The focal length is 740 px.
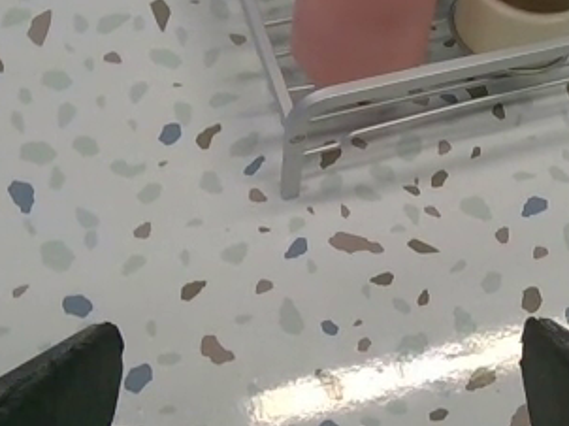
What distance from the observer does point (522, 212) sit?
1.425 feet

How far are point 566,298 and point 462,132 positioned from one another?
0.121 meters

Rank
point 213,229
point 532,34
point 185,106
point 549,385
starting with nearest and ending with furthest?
1. point 549,385
2. point 532,34
3. point 213,229
4. point 185,106

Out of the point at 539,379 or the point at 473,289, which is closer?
the point at 539,379

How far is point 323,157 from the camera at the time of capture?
444 millimetres

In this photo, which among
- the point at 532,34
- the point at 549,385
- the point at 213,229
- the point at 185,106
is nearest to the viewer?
the point at 549,385

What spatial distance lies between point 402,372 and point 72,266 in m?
0.186

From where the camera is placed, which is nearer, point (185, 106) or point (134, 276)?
point (134, 276)

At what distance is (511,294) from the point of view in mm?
411

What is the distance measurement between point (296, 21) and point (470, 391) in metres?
0.219

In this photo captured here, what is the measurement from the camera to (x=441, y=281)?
0.413 meters

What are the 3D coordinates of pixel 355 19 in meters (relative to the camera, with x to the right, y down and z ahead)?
(0.035, -0.095, 0.358)

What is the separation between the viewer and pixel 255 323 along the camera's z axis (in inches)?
15.66

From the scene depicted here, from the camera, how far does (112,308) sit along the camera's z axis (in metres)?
0.399

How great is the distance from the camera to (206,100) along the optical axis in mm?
456

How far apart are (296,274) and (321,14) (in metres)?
0.141

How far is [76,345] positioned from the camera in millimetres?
131

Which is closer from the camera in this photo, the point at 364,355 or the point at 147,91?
the point at 364,355

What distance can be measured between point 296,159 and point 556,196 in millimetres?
169

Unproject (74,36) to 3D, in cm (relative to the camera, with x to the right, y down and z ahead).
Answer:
(-13.0, -11.0, 47.2)

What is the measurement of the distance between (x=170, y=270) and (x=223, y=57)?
0.146 m

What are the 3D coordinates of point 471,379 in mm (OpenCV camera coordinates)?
(102, 90, 389)

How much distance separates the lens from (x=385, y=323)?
0.401 m
